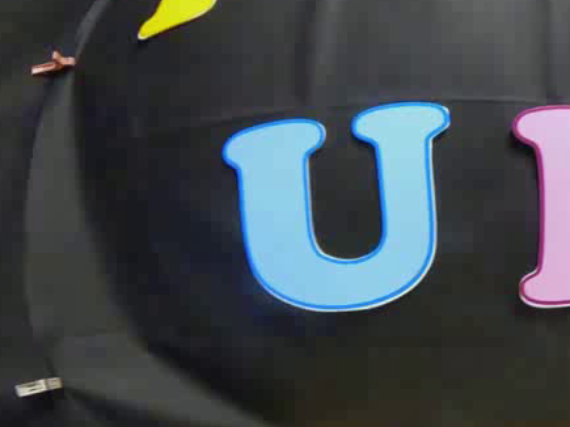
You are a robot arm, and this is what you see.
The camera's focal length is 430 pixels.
Q: need distance the surface at (250, 104) to the surface at (235, 375)
(Unit: mm) Answer in JSON.
A: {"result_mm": 511}
Q: How far off is the surface at (379, 63) from whoever took this picture (mm)? Answer in JSON.
A: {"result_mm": 568}
Q: How far away from the viewer does the surface at (193, 37) sit (mm)? Answer in JSON.
A: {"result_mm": 736}
